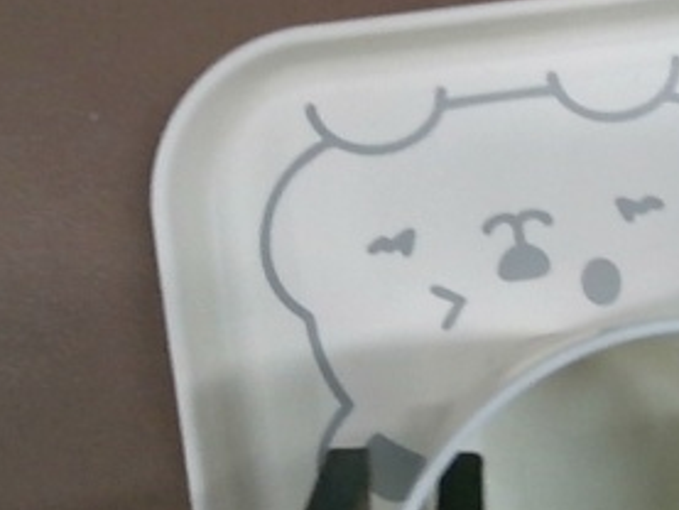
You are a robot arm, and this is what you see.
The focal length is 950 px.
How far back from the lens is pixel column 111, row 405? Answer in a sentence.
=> Pixel column 111, row 405 lies at roughly 200 mm from the camera.
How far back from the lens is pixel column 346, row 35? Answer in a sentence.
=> Pixel column 346, row 35 lies at roughly 187 mm from the camera.
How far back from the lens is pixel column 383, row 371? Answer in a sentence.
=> Pixel column 383, row 371 lies at roughly 193 mm from the camera.
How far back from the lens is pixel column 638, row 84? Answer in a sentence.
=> Pixel column 638, row 84 lies at roughly 189 mm from the camera.
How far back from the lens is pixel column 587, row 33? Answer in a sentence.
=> Pixel column 587, row 33 lies at roughly 190 mm from the camera.
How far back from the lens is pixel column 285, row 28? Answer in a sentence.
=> Pixel column 285, row 28 lies at roughly 197 mm from the camera.
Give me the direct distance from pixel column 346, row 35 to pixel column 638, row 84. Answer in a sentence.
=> The direct distance between pixel column 346, row 35 and pixel column 638, row 84 works out to 61 mm.
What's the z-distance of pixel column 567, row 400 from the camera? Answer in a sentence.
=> Measured from the camera, pixel column 567, row 400 is 187 mm away.
